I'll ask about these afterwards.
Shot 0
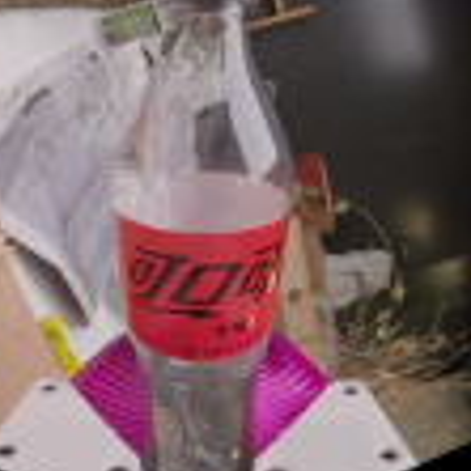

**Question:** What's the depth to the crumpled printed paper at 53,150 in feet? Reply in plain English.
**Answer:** From the viewpoint of this photo, the crumpled printed paper at 53,150 is 1.3 ft away.

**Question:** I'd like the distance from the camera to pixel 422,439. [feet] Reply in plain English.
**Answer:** The depth of pixel 422,439 is 9.7 ft.

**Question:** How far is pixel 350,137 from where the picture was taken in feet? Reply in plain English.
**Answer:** Seen from the camera, pixel 350,137 lies at a depth of 7.4 ft.

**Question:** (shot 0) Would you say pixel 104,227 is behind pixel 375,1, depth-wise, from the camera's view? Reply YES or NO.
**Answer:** NO

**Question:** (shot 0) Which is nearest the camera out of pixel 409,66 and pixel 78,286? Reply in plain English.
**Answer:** Between pixel 78,286 and pixel 409,66, the nearer to the camera turns out to be pixel 78,286.

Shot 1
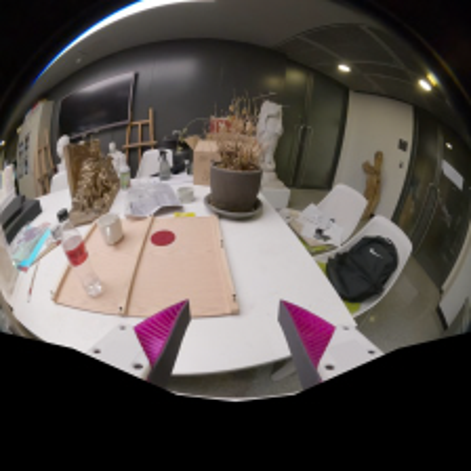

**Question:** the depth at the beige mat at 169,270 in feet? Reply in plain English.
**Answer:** The camera is separated from the beige mat at 169,270 by 1.6 ft.

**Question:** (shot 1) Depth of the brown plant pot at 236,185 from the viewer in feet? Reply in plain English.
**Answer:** The depth at the brown plant pot at 236,185 is 2.3 ft.

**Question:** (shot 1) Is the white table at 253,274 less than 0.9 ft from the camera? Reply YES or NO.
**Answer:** NO

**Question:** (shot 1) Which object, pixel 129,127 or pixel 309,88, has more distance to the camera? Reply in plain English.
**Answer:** Looking at pixel 129,127 and pixel 309,88, the one further back is pixel 309,88.

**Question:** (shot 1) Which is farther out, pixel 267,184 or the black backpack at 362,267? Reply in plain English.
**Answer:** Depth comparison of pixel 267,184 and the black backpack at 362,267: the farther is pixel 267,184.

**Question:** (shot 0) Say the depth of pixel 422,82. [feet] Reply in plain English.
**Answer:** Looking through the camera, pixel 422,82 is about 6.8 ft away.

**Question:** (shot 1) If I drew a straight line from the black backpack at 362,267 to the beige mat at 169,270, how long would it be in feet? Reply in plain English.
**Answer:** The beige mat at 169,270 lies at a distance from the black backpack at 362,267 of about 3.0 ft.

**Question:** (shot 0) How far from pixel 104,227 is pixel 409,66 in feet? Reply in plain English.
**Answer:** Taking depth into account, pixel 409,66 and pixel 104,227 are 7.5 ft apart.

